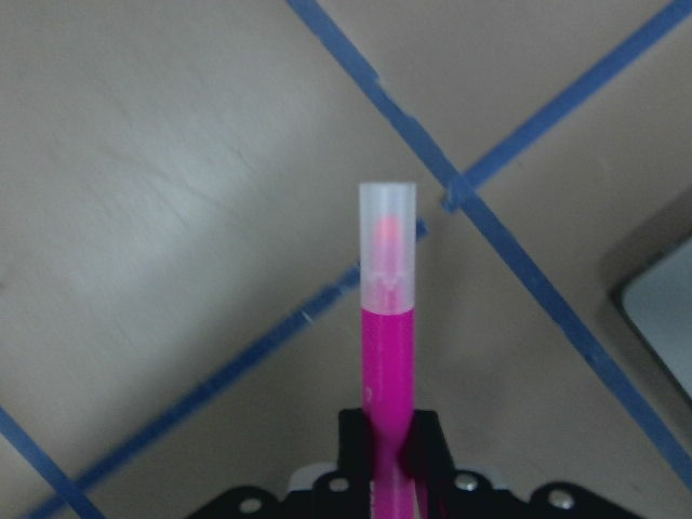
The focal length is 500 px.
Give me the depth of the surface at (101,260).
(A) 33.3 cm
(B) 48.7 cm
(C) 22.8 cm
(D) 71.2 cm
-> (C) 22.8 cm
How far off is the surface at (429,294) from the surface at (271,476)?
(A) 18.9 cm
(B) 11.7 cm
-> (B) 11.7 cm
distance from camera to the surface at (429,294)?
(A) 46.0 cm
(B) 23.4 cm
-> (B) 23.4 cm
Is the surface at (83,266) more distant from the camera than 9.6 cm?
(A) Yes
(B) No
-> (A) Yes
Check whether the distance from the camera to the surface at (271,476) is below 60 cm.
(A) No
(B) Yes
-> (B) Yes
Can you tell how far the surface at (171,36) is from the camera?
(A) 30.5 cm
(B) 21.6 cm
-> (B) 21.6 cm
